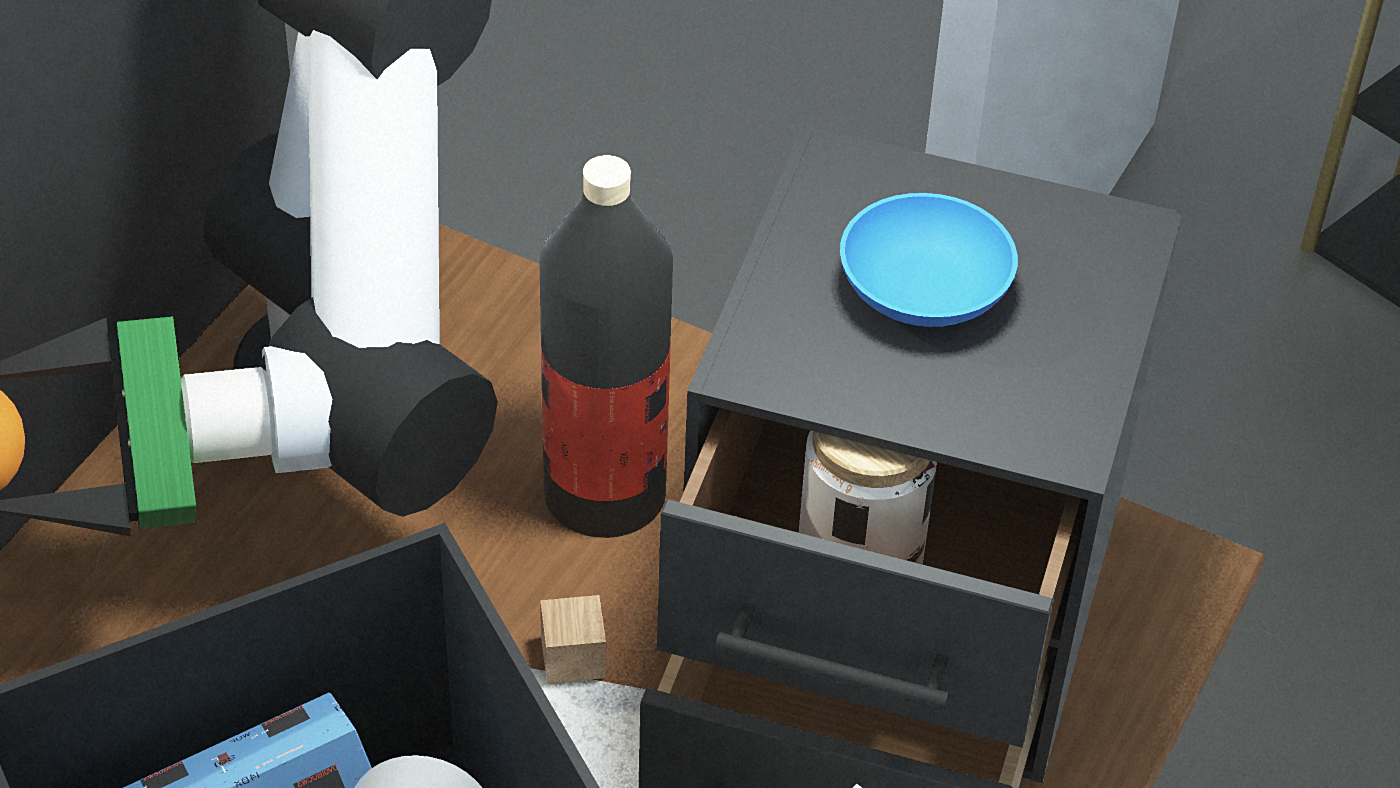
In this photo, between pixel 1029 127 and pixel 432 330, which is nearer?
pixel 432 330

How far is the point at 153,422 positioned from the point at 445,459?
19.0cm

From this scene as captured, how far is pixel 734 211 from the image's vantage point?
3097 mm

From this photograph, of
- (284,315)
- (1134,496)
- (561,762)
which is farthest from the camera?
(1134,496)

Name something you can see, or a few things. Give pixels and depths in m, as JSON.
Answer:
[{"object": "bottle", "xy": [605, 359], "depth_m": 1.786}]

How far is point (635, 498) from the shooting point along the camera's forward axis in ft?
6.228

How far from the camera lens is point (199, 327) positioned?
213.9cm

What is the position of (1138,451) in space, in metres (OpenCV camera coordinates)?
(0.464, 0.061, 2.864)

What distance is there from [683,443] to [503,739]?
1.272 feet

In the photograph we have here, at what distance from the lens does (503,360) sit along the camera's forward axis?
6.678ft

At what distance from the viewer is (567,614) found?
182.1cm

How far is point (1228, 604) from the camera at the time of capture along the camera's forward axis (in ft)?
6.220

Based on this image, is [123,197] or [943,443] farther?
[123,197]

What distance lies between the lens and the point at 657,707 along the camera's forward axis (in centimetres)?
165.0

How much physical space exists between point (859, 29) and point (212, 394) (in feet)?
5.652

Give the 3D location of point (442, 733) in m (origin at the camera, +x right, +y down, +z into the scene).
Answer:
(-0.169, 0.223, 1.777)

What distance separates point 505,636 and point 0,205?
1.672 ft

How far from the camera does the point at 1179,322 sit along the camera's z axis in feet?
9.831
